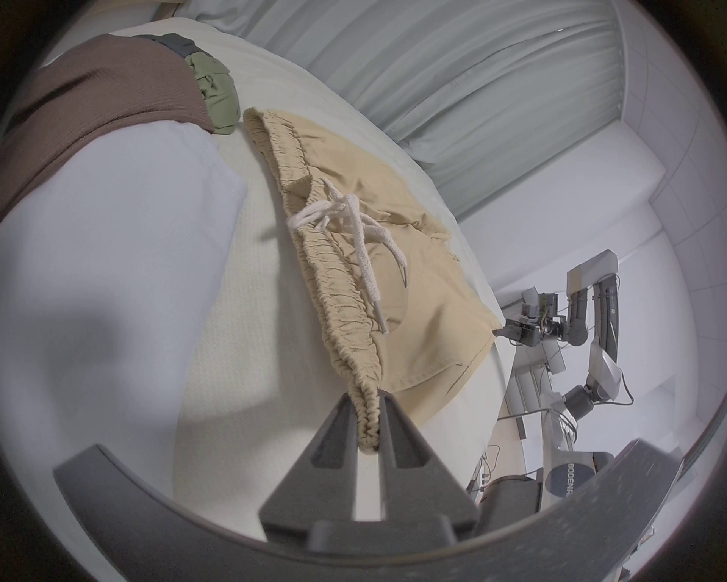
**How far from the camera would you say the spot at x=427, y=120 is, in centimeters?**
105.8 centimeters

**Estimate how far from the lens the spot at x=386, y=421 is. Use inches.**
2.6 inches

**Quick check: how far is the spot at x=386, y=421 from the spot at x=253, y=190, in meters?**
0.177 meters

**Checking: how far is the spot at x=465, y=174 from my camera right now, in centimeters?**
151.5 centimeters

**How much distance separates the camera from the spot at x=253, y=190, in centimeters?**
13.5 centimeters

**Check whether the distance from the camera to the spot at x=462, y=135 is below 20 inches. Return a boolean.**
False

